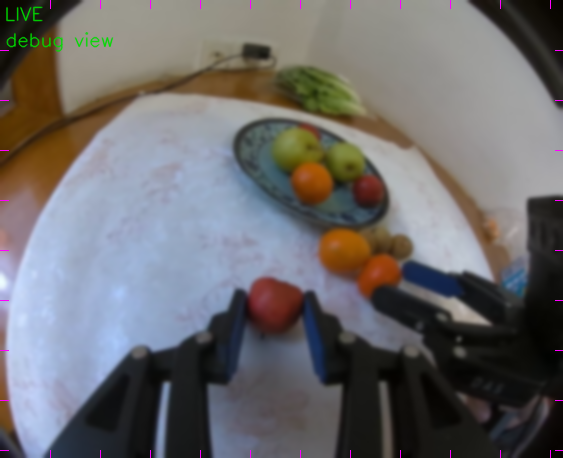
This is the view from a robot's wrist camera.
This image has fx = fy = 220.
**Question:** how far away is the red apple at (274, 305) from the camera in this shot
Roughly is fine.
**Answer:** 0.10 m.

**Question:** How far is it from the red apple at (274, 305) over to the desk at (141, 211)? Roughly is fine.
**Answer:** Looks like 0.12 m.

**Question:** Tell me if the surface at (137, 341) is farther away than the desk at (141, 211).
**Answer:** no

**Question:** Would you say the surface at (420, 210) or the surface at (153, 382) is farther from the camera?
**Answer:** The surface at (420, 210) is more distant.

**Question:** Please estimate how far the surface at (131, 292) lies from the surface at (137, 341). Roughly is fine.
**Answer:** 0.03 m

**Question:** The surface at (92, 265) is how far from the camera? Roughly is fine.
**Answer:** Around 0.11 m.

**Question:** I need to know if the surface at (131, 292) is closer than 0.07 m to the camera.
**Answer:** no

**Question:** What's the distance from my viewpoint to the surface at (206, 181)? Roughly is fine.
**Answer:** Somewhere near 0.18 m.

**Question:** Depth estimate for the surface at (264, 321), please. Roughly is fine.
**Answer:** Close to 0.10 m.

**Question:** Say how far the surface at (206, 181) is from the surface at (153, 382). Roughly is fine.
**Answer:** approx 0.16 m

